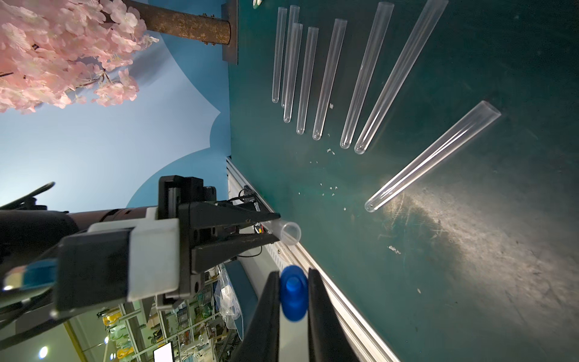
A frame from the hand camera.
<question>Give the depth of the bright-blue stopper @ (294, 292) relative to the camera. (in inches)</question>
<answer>3.3 in</answer>
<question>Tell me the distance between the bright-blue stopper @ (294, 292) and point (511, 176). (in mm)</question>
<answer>178 mm</answer>
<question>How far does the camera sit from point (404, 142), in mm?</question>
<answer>211 mm</answer>
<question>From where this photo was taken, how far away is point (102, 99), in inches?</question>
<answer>20.3 in</answer>
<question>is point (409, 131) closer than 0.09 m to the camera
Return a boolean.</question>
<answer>false</answer>
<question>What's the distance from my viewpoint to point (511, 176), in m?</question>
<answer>0.149 m</answer>
